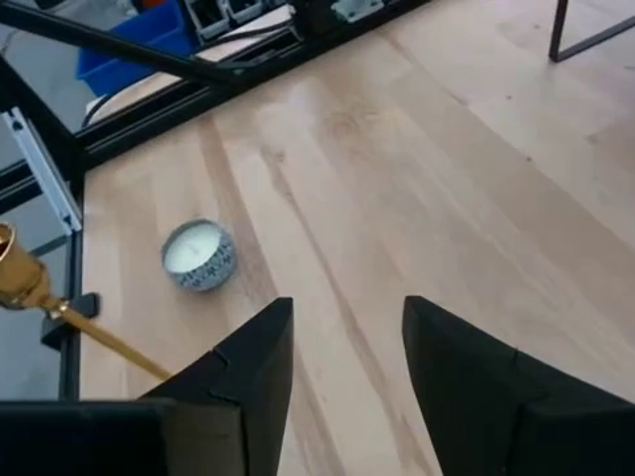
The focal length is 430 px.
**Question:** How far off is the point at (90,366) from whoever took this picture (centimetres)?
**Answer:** Close to 35.8 centimeters.

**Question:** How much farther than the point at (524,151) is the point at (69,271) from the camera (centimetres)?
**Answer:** Depth difference is 7.6 centimeters.

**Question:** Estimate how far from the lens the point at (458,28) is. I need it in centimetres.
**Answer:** It's roughly 50.2 centimeters from the lens.

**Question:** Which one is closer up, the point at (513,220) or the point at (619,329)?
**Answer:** It looks like the point at (619,329) is nearer.

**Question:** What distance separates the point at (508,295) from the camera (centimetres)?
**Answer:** Close to 29.4 centimeters.

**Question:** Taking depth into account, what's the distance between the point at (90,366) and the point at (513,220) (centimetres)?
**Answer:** Looks like 36.6 centimeters.

